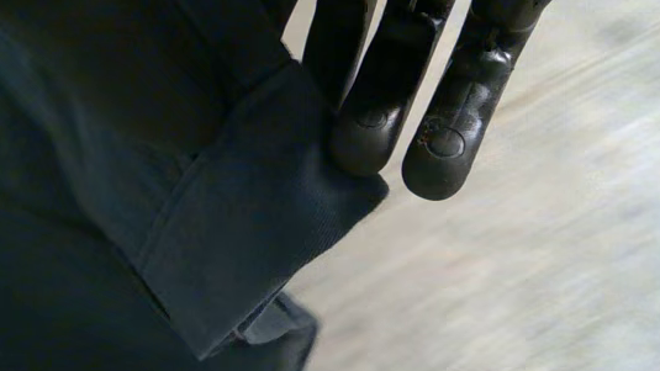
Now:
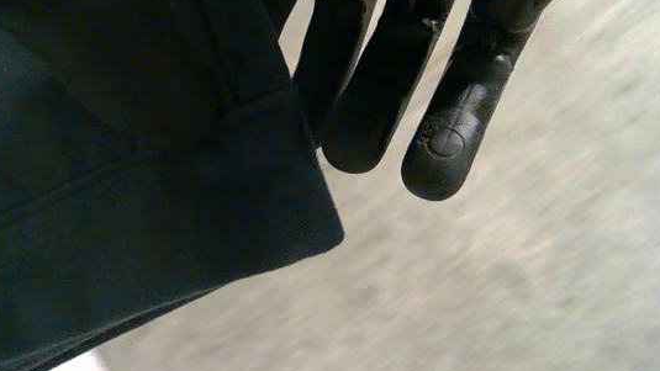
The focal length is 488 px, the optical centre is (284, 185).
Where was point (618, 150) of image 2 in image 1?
[621, 278]
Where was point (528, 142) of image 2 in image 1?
[530, 250]
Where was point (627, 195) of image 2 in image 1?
[628, 329]
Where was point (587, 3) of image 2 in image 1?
[597, 119]
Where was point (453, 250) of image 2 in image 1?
[438, 361]
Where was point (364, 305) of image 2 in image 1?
out of view
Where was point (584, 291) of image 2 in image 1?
out of view
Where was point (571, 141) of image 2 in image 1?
[574, 258]
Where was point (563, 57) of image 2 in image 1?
[570, 168]
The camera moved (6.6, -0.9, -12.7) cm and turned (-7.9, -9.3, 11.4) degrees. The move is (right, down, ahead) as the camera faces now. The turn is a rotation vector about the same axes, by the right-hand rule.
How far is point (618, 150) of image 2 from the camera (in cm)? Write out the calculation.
Match in image 1: (621, 278)
Lens distortion: small
Corrected for the turn = (621, 278) rotated by (7.9, 9.3, -11.4) degrees = (757, 132)
Parallax in x = 757 - 618 = 139 px
Pixels from centre = 757 - 284 = 473 px
Depth = (focal length * move right - pixels from centre * move ahead) / parallax = (488 * 6.6 - 473 * (-12.7)) / 139 = (3220.8 - (-6007.1)) / 139 = 9227.9 / 139 = 66.4 cm
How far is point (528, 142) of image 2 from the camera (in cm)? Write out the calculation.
Match in image 1: (530, 250)
Lens distortion: small
Corrected for the turn = (530, 250) rotated by (7.9, 9.3, -11.4) degrees = (640, 123)
Parallax in x = 640 - 528 = 112 px
Pixels from centre = 640 - 284 = 356 px
Depth = (focal length * move right - pixels from centre * move ahead) / parallax = (488 * 6.6 - 356 * (-12.7)) / 112 = (3220.8 - (-4521.2)) / 112 = 7742 / 112 = 69.1 cm
